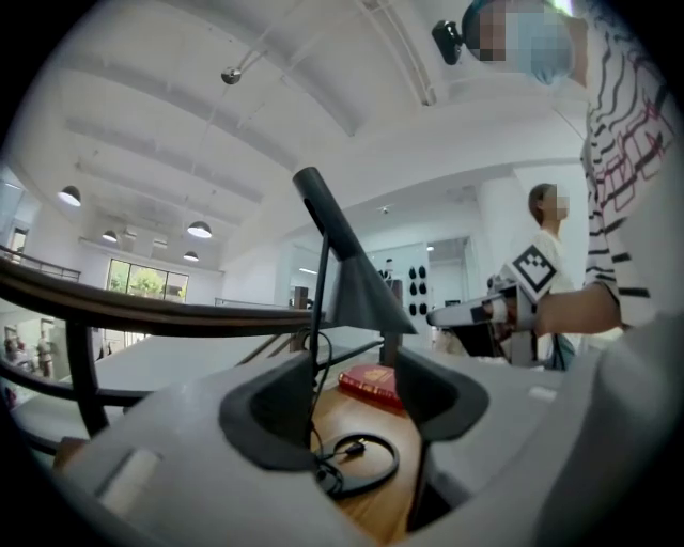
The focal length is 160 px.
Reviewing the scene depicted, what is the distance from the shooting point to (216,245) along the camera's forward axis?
558.1cm

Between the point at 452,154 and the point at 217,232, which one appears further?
the point at 217,232

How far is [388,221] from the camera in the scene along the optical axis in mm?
4041

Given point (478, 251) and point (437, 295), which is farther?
point (437, 295)

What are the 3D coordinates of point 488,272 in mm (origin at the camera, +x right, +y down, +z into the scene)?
(2764, 66, 2624)

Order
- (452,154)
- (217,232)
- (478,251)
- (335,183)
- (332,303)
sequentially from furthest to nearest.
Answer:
(217,232)
(478,251)
(335,183)
(452,154)
(332,303)

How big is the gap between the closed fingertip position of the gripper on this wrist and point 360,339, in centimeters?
404.3

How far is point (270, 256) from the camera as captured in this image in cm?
348.4

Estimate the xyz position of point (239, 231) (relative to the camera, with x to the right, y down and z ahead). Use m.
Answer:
(-3.786, -1.327, 4.843)

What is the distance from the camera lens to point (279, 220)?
3.14 m

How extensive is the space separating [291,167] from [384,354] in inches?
154.06

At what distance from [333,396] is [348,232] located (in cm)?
61.7

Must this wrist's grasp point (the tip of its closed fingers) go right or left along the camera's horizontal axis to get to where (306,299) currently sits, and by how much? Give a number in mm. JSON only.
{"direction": "left", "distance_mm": 669}

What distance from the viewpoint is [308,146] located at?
272.0cm

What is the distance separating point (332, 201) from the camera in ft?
0.78

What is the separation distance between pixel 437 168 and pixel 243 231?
5.42 meters

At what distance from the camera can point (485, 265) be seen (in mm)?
2692

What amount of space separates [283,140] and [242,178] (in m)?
1.61

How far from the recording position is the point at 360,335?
3793 mm

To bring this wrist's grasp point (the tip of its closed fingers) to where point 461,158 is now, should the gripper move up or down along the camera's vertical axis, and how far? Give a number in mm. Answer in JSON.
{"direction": "up", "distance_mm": 1213}

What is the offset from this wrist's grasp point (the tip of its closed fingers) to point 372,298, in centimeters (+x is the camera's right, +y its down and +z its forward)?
(2.4, -1.3, 11.2)

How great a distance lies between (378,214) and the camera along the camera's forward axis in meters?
4.22

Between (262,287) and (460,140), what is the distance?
4364mm

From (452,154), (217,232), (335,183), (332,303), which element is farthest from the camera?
(217,232)

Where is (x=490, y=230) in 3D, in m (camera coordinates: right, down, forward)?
(2.661, -0.752, 2.449)

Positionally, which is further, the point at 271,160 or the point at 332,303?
the point at 271,160

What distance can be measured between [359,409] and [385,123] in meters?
3.25
